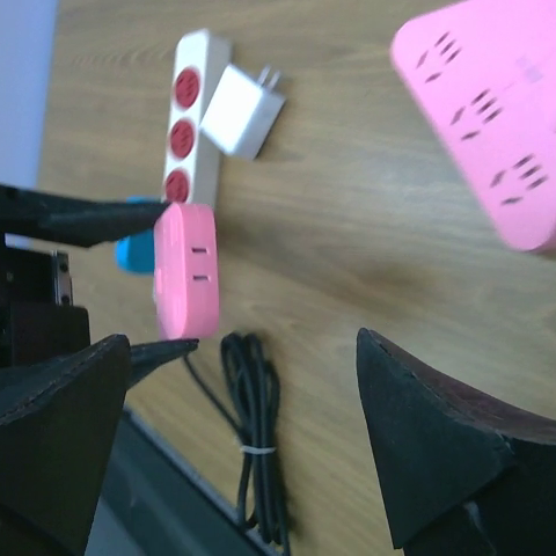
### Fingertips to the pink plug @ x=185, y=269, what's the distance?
6.5 centimetres

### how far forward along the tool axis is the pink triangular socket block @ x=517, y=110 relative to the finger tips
12.2 centimetres

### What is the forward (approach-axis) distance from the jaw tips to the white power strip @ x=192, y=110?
29.5 centimetres

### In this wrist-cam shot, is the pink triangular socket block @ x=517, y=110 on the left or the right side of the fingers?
right

